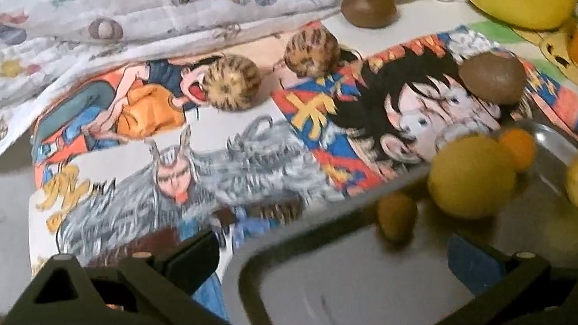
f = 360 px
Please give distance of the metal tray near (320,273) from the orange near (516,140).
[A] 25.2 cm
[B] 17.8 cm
B
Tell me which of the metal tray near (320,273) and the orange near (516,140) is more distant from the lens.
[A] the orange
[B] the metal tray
A
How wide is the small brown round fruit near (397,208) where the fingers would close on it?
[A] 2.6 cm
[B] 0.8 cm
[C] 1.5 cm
A
